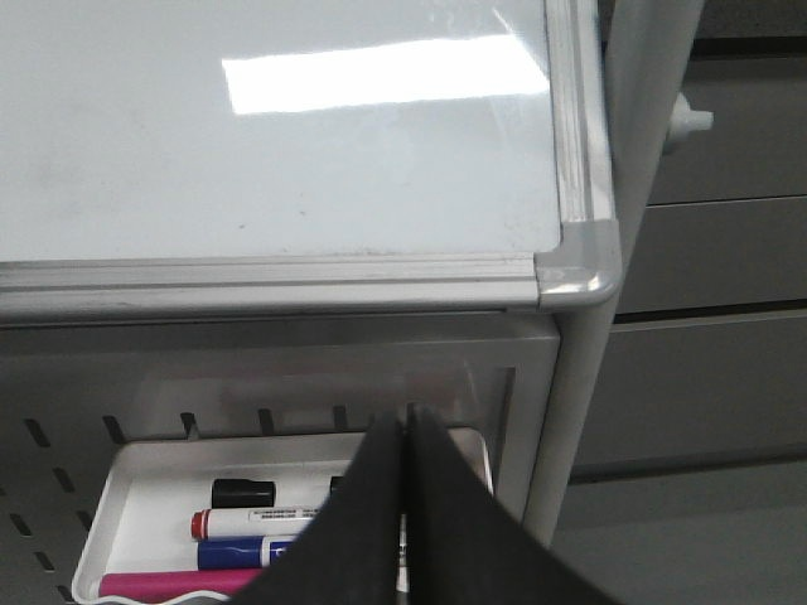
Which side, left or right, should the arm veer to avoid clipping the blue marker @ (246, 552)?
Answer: right
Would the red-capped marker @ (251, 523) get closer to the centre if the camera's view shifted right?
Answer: no
